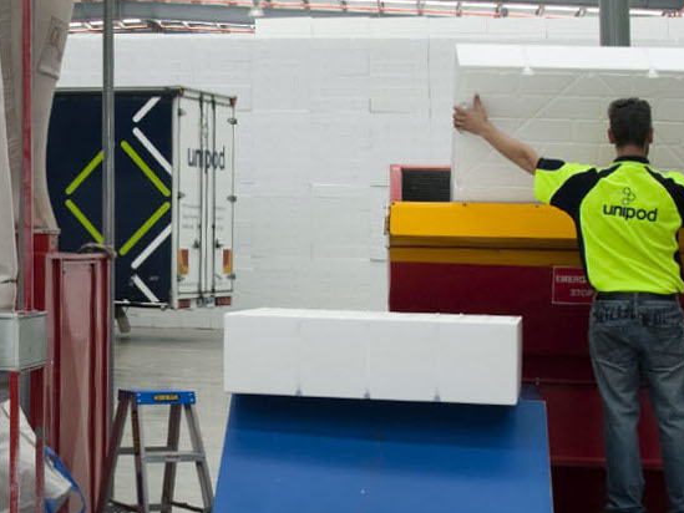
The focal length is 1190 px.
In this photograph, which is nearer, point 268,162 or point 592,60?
point 592,60

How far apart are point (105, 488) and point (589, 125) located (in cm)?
311

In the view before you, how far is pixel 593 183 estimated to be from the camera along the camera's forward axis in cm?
445

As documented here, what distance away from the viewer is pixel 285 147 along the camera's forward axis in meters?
17.4

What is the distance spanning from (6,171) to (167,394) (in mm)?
2532

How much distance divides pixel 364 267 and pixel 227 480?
1337cm

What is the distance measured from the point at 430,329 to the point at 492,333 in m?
0.20

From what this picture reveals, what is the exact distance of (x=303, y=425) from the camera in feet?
13.2

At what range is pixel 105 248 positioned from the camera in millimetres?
6157

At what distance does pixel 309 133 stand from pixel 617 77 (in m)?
12.8

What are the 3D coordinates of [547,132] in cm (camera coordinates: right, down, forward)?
(84, -50, 482)

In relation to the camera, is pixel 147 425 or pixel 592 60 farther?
pixel 147 425

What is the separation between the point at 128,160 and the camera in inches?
565

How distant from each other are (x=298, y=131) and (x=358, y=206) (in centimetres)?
141

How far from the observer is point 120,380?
489 inches

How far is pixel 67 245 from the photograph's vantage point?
1405cm

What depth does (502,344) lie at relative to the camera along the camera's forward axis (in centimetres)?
373

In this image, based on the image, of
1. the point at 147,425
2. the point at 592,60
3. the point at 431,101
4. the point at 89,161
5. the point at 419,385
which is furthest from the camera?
the point at 431,101

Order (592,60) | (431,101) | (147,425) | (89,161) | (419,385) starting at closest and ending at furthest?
1. (419,385)
2. (592,60)
3. (147,425)
4. (89,161)
5. (431,101)

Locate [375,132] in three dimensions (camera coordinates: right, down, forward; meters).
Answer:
(0.49, -1.80, 17.22)

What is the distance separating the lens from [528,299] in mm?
4912

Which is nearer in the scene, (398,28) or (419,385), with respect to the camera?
(419,385)

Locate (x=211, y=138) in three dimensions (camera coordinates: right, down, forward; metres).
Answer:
(-1.67, -1.51, 15.21)
